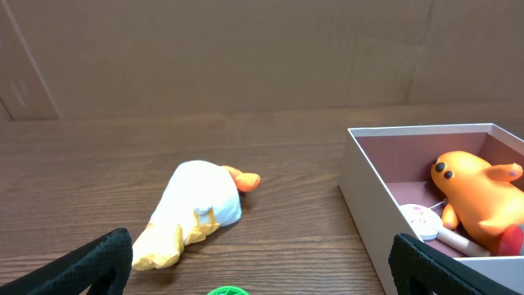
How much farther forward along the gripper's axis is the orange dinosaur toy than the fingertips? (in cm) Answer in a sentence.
Along the gripper's pointing direction, the orange dinosaur toy lies ahead of the fingertips by 15.0 cm.

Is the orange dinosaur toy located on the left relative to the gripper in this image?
no

